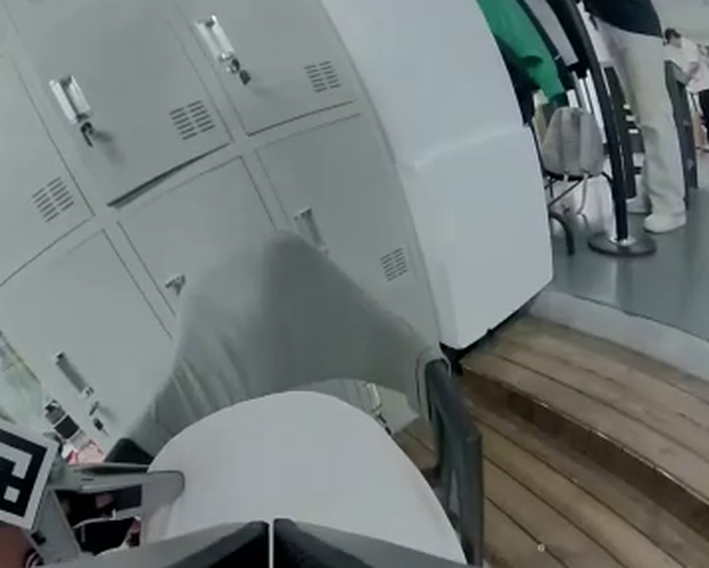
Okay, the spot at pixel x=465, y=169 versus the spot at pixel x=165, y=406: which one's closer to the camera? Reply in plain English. The spot at pixel x=165, y=406 is the nearer one.
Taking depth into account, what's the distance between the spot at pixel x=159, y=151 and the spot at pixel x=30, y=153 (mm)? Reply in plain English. My estimate is 243 millimeters.
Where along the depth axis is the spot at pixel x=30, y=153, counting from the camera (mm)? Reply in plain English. Approximately 351 millimeters.
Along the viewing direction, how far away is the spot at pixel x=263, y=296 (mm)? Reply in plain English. The depth is 480 millimeters.
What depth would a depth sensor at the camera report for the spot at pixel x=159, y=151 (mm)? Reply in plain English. Around 479 millimeters.
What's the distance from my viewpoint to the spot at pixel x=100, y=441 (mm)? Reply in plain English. The spot at pixel x=100, y=441 sits about 420 millimeters away.
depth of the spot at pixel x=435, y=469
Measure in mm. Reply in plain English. 385 millimeters from the camera.
